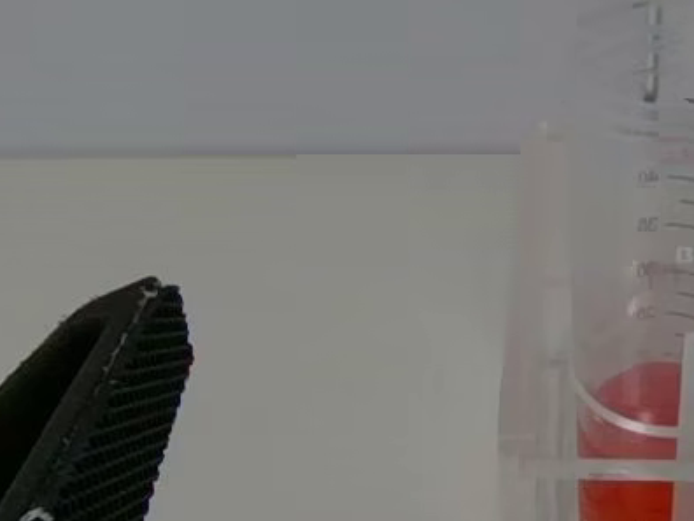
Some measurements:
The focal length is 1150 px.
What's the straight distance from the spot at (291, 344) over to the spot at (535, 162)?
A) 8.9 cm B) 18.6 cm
A
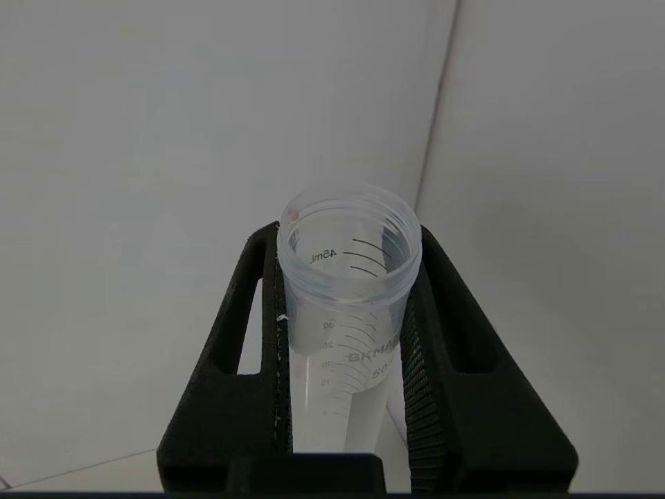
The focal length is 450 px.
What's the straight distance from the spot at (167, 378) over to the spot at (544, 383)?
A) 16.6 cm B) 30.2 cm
B
